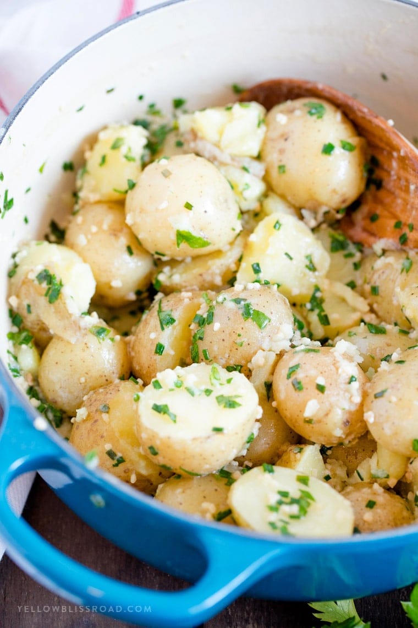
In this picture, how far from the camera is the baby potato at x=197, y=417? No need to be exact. roughly 36 cm
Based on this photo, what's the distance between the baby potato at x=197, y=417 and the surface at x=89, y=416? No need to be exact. roughly 5 cm
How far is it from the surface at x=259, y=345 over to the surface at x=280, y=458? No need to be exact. roughly 5 cm
